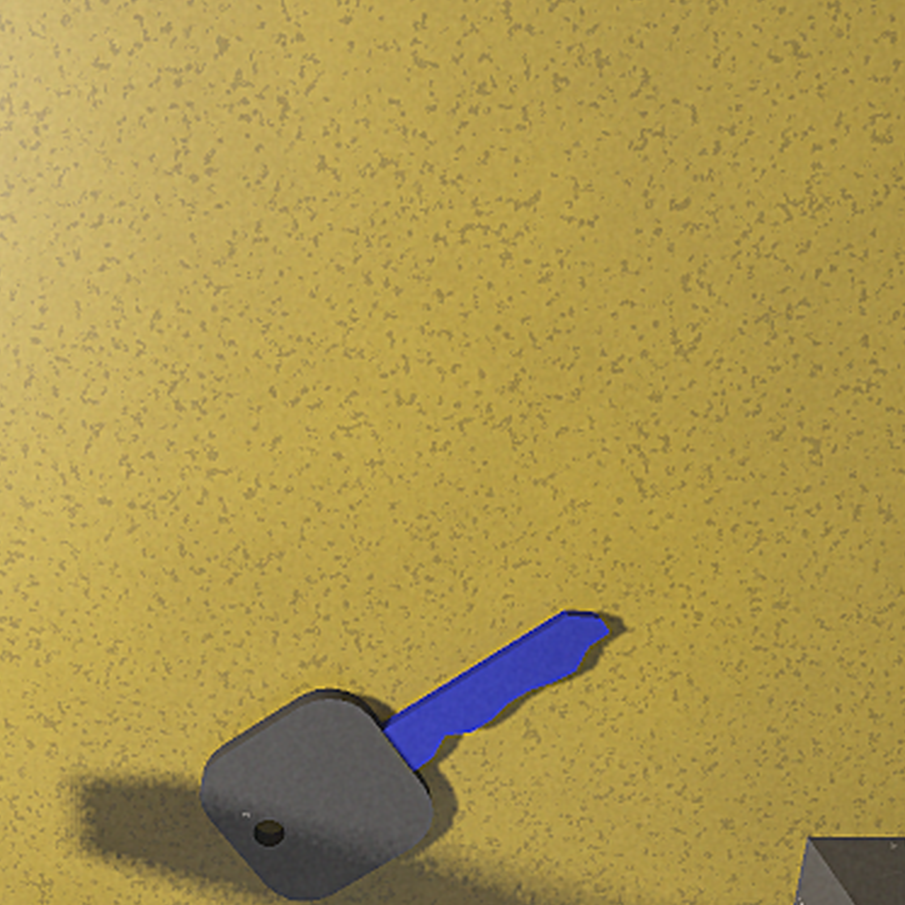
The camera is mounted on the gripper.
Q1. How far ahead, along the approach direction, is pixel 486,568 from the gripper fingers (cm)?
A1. 3 cm

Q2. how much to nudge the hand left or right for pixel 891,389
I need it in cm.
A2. right 6 cm

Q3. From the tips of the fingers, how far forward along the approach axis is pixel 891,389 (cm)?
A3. 3 cm

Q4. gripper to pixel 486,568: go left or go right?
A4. right

